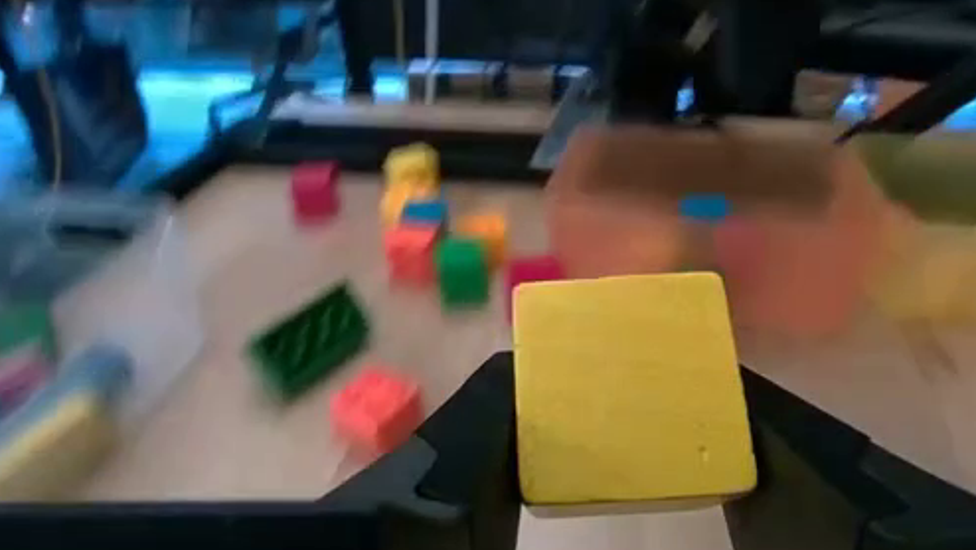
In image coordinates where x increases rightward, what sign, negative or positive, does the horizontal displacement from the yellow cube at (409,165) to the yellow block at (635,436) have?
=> Positive.
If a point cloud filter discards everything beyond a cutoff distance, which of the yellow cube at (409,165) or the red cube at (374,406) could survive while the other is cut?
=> The red cube.
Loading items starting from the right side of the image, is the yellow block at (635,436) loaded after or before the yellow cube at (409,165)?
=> Before.
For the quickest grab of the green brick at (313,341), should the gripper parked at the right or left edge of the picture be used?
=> Left.
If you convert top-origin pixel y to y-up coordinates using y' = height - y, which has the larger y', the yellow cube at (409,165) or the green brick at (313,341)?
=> The yellow cube.
